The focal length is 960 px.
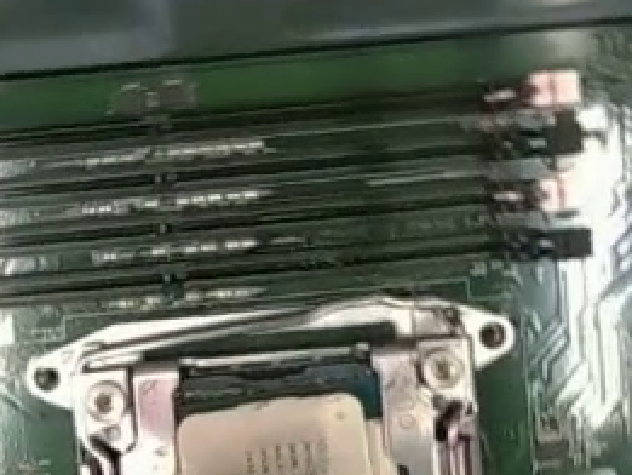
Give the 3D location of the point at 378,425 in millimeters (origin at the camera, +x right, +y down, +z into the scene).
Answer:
(13, 39, 203)

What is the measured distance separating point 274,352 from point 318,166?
4.0cm

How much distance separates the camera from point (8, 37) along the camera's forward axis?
17.1 centimetres

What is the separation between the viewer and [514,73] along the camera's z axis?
20.6cm

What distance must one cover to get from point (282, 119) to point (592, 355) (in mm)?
84

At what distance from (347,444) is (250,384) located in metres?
0.02

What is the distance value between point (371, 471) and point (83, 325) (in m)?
0.07

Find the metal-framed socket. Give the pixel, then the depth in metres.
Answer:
(98,449), 0.199 metres

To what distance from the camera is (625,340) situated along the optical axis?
8.44 inches

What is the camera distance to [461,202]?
0.677 feet

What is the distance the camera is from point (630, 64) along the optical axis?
0.21 metres

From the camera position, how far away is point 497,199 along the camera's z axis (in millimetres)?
206

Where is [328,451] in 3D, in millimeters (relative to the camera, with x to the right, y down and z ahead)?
(2, 44, 201)

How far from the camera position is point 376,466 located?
203 mm

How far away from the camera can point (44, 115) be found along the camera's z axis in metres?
0.20
